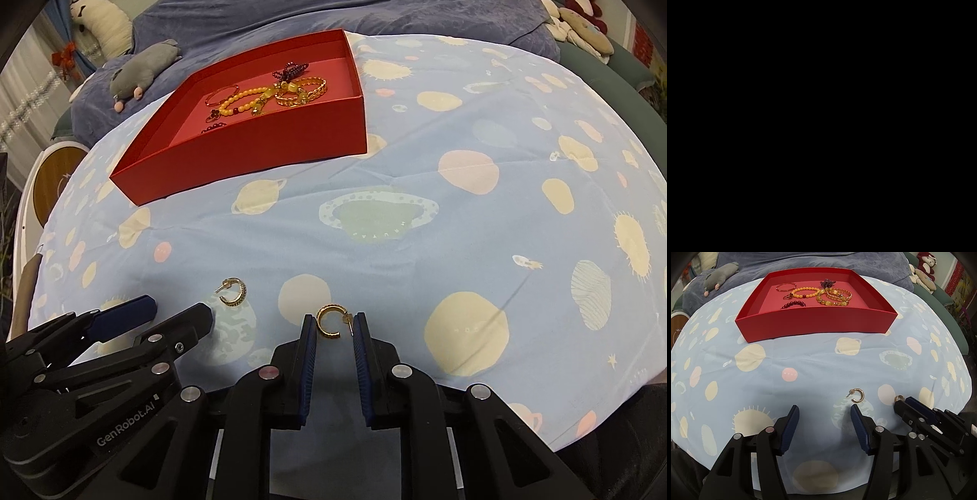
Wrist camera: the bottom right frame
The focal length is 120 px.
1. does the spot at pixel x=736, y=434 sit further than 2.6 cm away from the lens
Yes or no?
yes
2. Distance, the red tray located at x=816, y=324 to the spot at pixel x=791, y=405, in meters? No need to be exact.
They're about 0.11 m apart.
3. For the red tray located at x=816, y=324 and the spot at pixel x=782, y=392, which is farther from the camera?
My answer is the red tray located at x=816, y=324.
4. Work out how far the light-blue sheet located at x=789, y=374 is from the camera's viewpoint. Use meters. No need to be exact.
I'd say 0.14 m.
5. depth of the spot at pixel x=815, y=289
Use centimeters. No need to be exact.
Its depth is about 23 cm.
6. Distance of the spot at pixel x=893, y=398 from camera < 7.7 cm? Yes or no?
no
